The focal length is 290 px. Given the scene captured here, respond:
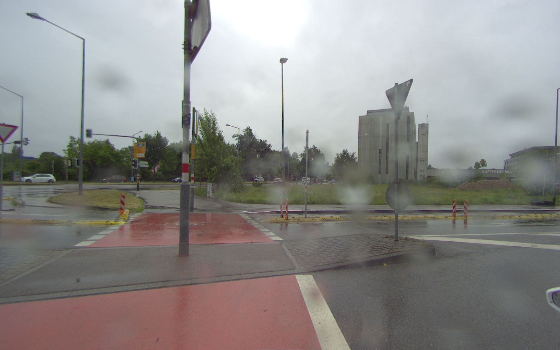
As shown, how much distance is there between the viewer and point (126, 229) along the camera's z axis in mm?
10267

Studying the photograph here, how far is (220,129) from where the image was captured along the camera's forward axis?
21800mm

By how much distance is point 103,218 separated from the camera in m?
8.97

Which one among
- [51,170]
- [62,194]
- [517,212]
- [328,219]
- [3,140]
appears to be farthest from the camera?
[51,170]

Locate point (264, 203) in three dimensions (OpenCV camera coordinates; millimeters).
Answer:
(-989, 1429, 16134)

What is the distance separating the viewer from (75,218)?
8.37m

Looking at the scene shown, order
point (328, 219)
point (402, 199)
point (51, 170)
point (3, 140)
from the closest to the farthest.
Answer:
point (402, 199), point (328, 219), point (3, 140), point (51, 170)

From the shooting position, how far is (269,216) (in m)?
10.4

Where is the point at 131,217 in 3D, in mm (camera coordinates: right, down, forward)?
(-5504, 1415, 10484)

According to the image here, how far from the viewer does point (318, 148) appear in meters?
78.8

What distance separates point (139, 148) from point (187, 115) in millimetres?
26901

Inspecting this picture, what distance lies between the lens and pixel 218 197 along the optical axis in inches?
708

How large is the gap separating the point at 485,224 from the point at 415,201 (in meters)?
5.94

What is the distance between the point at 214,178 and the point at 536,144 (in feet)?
111

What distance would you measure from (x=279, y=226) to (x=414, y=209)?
335 inches

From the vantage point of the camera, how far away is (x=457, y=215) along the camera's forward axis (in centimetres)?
1244

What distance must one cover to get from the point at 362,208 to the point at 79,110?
18.0 meters

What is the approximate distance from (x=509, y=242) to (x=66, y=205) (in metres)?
15.6

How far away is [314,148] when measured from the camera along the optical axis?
256 feet

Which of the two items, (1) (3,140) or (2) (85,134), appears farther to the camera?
(2) (85,134)

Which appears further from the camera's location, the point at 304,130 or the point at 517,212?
the point at 517,212

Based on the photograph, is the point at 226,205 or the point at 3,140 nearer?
the point at 3,140

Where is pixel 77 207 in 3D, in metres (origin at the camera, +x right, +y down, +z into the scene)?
(-8.88, 1.27, 12.48)
